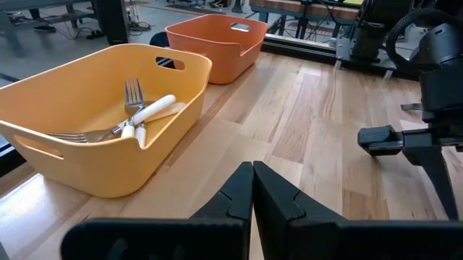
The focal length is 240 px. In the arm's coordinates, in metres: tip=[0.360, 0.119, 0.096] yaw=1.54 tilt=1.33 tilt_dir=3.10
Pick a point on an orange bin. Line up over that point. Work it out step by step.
Orange bin: at (230, 43)
Where the gripper would land: below the picture
Error right in the picture ≈ -0.015 m
Error up in the picture ≈ 0.301 m
Picture right, in the arm's axes = (cos(yaw), sin(yaw)) = (cos(1.54), sin(1.54)) = (0.031, 1.000)
Picture up, in the arm's axes = (-sin(yaw), cos(yaw)) = (-1.000, 0.031)
Move = error right * picture right + error up * picture up = -0.015 * (0.031, 1.000) + 0.301 * (-1.000, 0.031) = (-0.301, -0.006) m
Goal = tip + move = (0.360, 0.119) + (-0.301, -0.006) = (0.059, 0.113) m
Length of the move = sqrt((-0.301)^2 + (-0.006)^2) = 0.301 m
Already lined up (within 0.02 m)? 0.301 >= 0.02, so no
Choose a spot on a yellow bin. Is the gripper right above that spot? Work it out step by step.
Yellow bin: at (68, 100)
Where the gripper would land: below the picture
Error right in the picture ≈ -0.196 m
Error up in the picture ≈ 0.159 m
Picture right, in the arm's axes = (cos(yaw), sin(yaw)) = (cos(1.54), sin(1.54)) = (0.031, 1.000)
Picture up, in the arm's axes = (-sin(yaw), cos(yaw)) = (-1.000, 0.031)
Move = error right * picture right + error up * picture up = -0.196 * (0.031, 1.000) + 0.159 * (-1.000, 0.031) = (-0.165, -0.191) m
Goal = tip + move = (0.360, 0.119) + (-0.165, -0.191) = (0.195, -0.072) m
Length of the move = sqrt((-0.165)^2 + (-0.191)^2) = 0.252 m
Lined up (within 0.02 m)? 0.252 >= 0.02, so no
